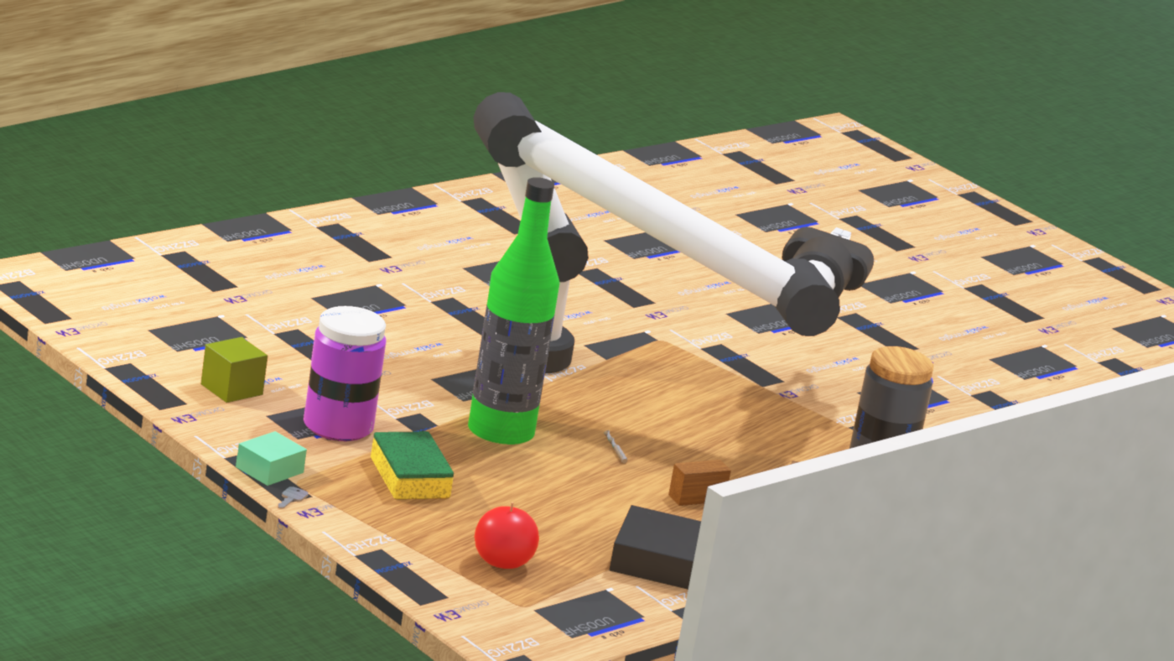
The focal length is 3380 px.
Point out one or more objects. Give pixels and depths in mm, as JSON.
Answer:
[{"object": "jar", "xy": [892, 395], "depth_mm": 3745}, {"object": "cube", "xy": [234, 369], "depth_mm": 3732}]

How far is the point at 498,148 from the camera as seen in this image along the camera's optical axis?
12.478ft

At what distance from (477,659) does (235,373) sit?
22.51 inches

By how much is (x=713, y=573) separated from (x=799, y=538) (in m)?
0.106

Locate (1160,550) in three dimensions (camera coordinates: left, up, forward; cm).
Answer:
(-59.4, -22.8, 350.1)

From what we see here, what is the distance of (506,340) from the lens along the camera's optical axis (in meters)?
3.708

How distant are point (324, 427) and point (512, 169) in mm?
380

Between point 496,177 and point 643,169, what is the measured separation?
8.80 inches

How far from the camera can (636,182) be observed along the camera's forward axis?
3787mm

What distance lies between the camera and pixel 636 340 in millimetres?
4067

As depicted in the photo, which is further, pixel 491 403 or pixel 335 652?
pixel 335 652

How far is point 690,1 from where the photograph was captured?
7.473 meters

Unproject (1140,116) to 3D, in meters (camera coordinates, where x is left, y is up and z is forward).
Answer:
(-1.185, 0.459, 7.240)

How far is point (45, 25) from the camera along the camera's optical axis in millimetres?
6188

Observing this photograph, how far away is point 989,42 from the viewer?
296.67 inches

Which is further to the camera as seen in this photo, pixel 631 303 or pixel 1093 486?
pixel 631 303

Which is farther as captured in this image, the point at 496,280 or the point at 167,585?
the point at 167,585

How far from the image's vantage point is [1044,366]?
4.185 meters
